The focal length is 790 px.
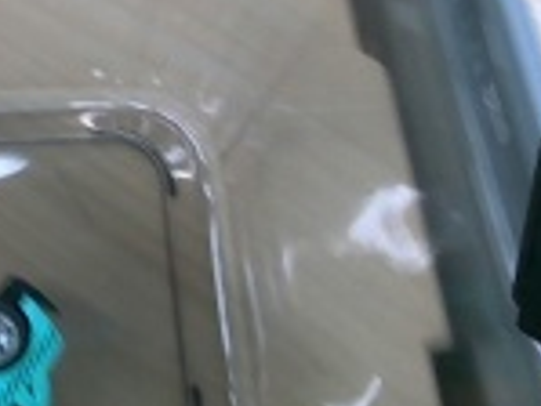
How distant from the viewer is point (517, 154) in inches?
5.40

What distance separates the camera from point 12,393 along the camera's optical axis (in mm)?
190

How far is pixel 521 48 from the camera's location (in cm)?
16.2

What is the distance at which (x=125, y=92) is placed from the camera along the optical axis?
258 millimetres

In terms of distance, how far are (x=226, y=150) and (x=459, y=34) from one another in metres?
0.13

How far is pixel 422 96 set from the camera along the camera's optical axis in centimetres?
14.9

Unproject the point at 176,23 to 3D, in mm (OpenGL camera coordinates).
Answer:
(-27, 52, -226)

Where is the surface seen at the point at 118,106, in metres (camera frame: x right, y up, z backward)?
(-0.050, 0.031, -0.256)

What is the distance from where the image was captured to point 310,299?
25.7 centimetres

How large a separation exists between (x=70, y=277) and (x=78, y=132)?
1.87 inches

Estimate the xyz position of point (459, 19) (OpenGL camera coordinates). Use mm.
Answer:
(31, 31, -141)

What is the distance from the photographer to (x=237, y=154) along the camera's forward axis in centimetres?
26.4

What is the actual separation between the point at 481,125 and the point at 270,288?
12.8 cm

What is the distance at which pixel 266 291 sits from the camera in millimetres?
254

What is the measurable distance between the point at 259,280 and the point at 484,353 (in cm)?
12.2

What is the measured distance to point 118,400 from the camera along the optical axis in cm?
23.2

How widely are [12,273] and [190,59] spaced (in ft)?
0.28

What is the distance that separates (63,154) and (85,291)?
1.76 inches
